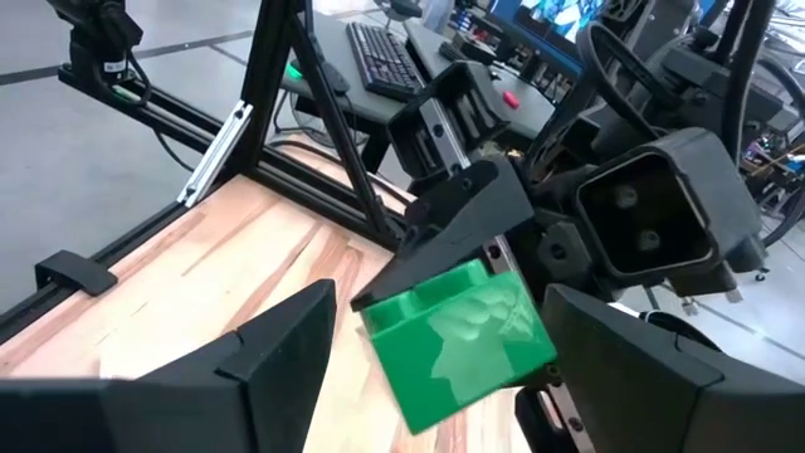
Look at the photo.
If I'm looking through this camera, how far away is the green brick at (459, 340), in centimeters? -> 7.6cm
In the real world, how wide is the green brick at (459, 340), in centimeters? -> 3.1cm
